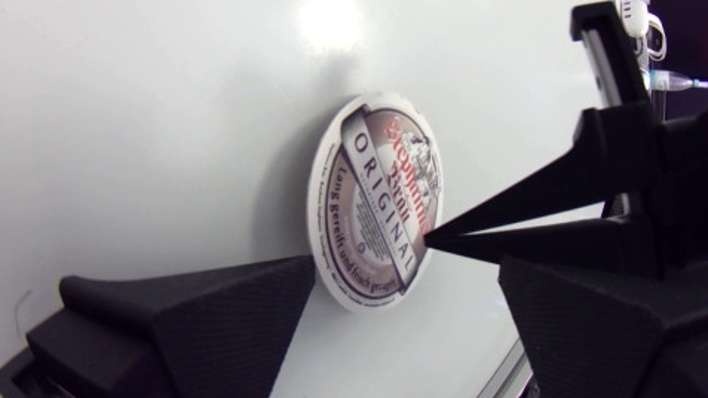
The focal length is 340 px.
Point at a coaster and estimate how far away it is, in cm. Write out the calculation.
Position in the image: (376, 201)
Edge pixels: (374, 94), (374, 308)
Size in the image = 308 - 94 = 214 px
Actual size ≈ 9.2 cm
Depth = focal length · actual size / size in the image = 340 · 9.2 / 214 = 14.6 cm
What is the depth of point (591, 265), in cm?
9.5
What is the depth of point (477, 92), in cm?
21.3
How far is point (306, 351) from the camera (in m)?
0.136
